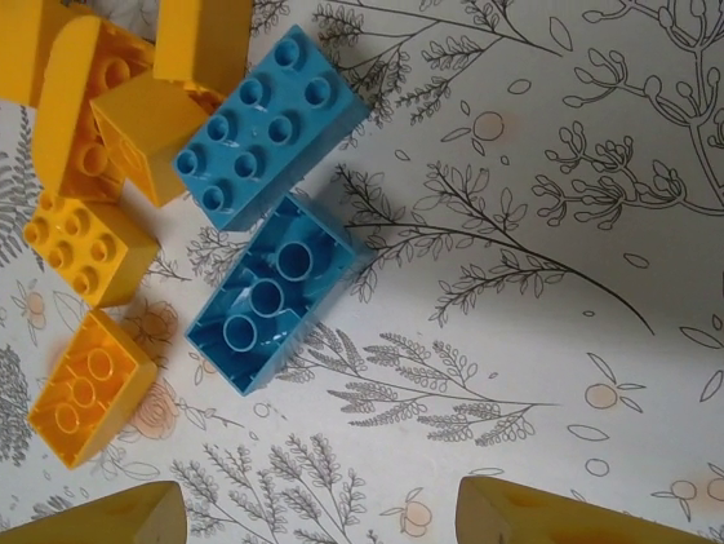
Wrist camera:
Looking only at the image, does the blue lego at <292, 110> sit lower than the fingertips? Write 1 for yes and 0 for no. 0.
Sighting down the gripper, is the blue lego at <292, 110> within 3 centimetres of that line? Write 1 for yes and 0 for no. 0
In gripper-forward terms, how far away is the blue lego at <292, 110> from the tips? 10.1 centimetres.
